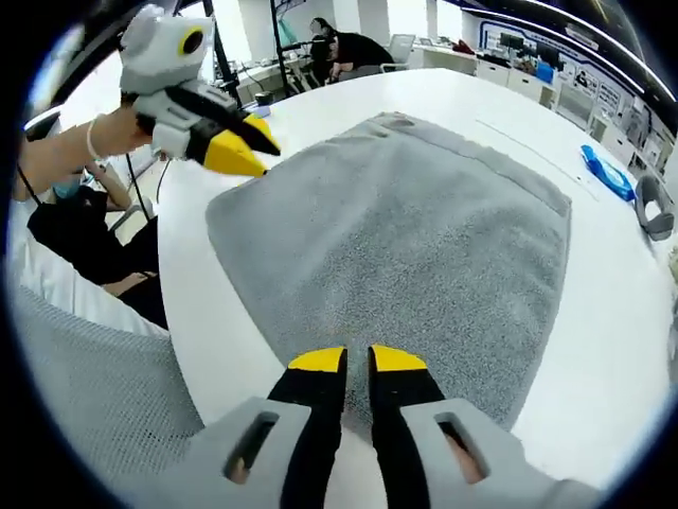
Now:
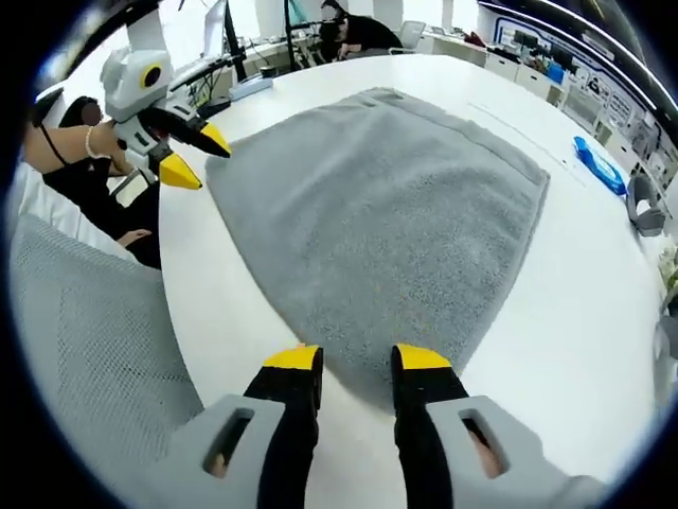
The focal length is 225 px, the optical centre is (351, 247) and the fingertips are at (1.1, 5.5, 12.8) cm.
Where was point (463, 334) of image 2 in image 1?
[508, 401]
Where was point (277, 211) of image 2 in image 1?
[290, 270]
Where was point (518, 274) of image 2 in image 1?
[554, 323]
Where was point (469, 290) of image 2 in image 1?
[512, 354]
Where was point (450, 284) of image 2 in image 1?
[494, 353]
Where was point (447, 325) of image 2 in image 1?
[493, 394]
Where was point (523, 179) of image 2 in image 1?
[549, 211]
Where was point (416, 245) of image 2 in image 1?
[459, 314]
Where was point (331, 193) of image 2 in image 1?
[350, 244]
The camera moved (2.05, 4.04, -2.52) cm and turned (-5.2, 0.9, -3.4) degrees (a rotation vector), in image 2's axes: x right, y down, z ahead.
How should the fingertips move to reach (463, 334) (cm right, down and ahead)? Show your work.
In image 1: (508, 401)
Lens distortion: too large to triangulate
Depth by eye ≈ 13.4 cm
Right of the camera ≈ 7.8 cm
Down from the camera ≈ 6.0 cm
Offset = (right, down, depth) - fingertips = (7.8, 6.0, 13.4) - (1.1, 5.5, 12.8) = (6.7, 0.5, 0.6) cm
Would closing now pinch that exact spot? no
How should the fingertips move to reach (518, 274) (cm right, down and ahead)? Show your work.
In image 1: (554, 323)
Lens distortion: too large to triangulate
Depth by eye ≈ 15.3 cm
Right of the camera ≈ 14.4 cm
Down from the camera ≈ 2.3 cm
Offset = (right, down, depth) - fingertips = (14.4, 2.3, 15.3) - (1.1, 5.5, 12.8) = (13.3, -3.2, 2.5) cm
Would closing now pinch that exact spot? no
